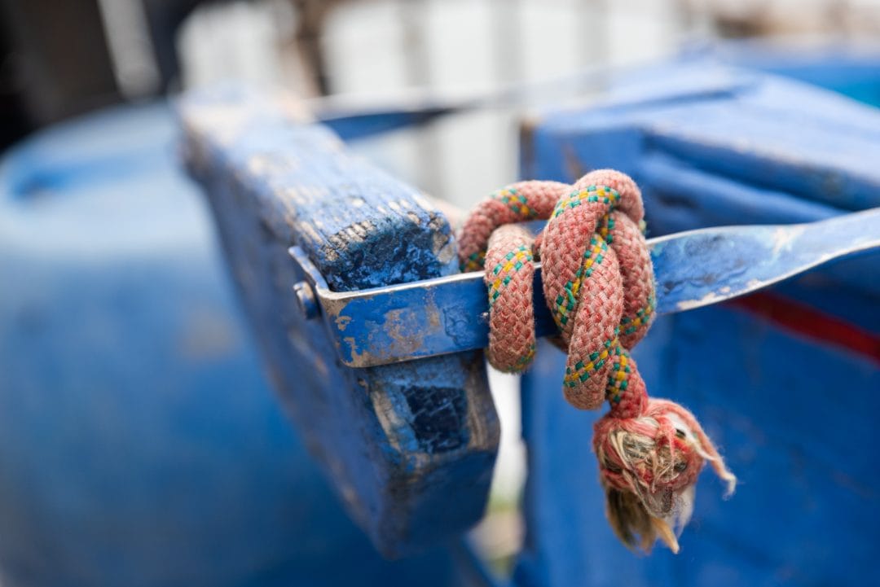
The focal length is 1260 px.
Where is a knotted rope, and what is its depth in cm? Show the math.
Pixel: (594, 335)
Edges: (528, 183), (675, 549)
Size in the image = √((675 − 528)² + (549 − 183)²) = 394 px
Physical size ≈ 15.1 cm
Depth = focal length × physical size / size in the image = 1260 × 15.1 / 394 = 48.3 cm
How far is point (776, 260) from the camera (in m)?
0.512
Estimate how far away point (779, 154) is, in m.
0.616
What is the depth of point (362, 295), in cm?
47.9
